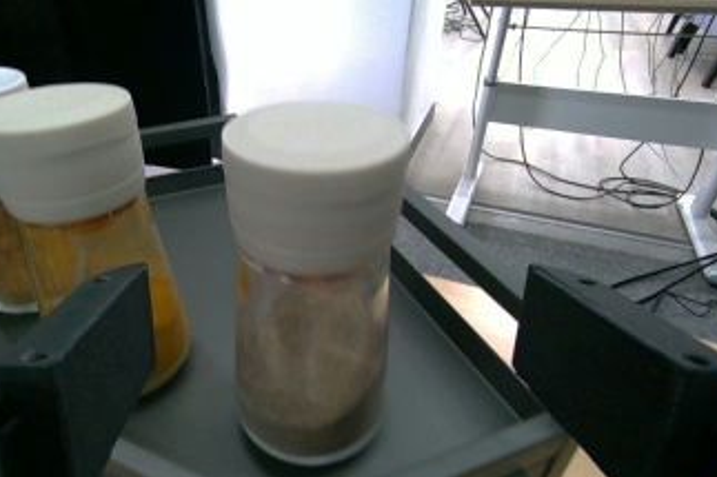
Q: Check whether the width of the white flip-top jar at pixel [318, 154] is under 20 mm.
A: no
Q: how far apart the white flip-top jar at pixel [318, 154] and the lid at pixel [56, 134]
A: The estimated distance from the lid at pixel [56, 134] to the white flip-top jar at pixel [318, 154] is 88 mm.
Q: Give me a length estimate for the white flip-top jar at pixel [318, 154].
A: Tip to tip, the white flip-top jar at pixel [318, 154] measures about 129 mm.
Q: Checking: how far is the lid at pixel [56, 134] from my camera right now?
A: In this image, the depth of the lid at pixel [56, 134] is roughly 157 mm.
